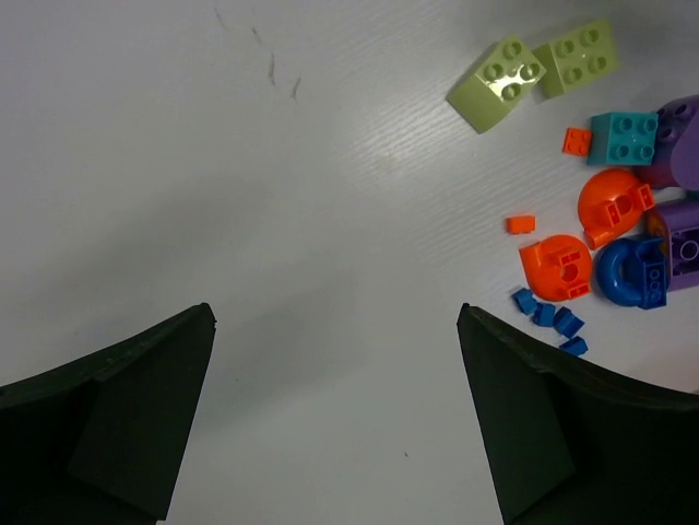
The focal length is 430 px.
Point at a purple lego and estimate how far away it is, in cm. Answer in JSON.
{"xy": [673, 168], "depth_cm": 25.8}
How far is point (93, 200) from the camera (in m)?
0.26
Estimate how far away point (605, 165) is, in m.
0.28
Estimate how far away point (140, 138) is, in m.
0.25
